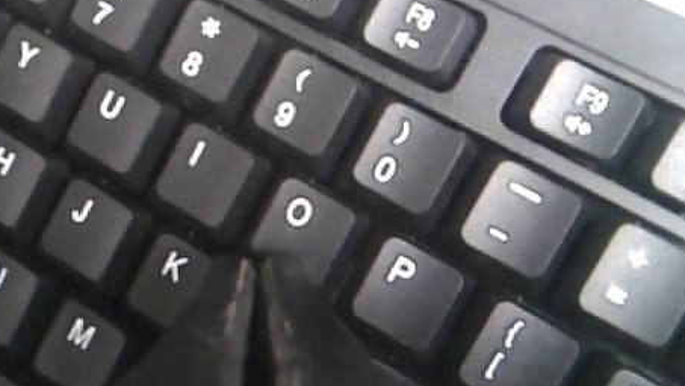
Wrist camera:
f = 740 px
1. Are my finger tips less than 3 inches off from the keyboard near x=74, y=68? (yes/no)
Yes.
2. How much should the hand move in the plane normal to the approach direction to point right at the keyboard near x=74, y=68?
Left by 1.3 inches and up by 1.5 inches.
